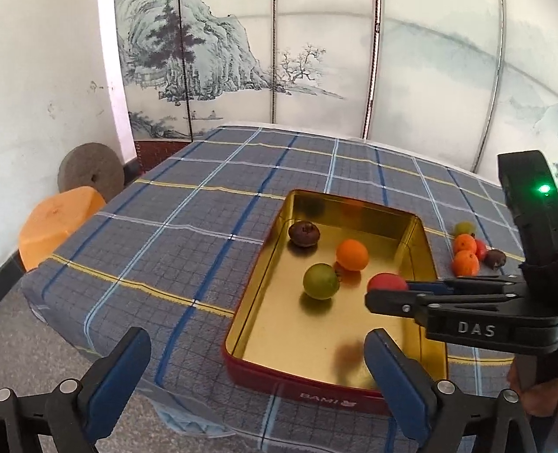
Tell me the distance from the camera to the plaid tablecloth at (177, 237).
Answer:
0.33m
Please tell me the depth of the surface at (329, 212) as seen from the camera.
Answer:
0.35m
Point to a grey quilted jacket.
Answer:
Grey quilted jacket not visible
